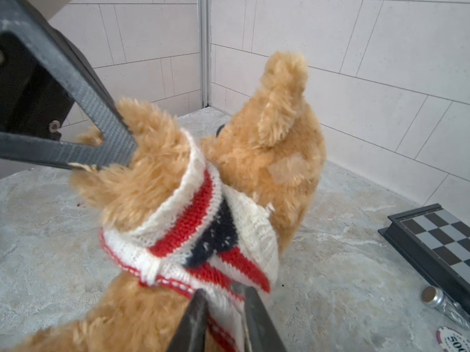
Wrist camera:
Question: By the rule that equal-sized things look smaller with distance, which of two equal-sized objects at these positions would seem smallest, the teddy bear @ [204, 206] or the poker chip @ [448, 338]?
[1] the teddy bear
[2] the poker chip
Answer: 2

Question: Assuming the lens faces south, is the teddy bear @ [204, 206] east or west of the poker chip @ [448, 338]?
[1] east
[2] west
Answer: 1

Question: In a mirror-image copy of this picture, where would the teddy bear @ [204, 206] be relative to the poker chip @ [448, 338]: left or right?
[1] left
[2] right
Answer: 2

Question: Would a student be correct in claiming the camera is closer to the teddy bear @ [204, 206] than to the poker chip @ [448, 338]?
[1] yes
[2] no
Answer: 1

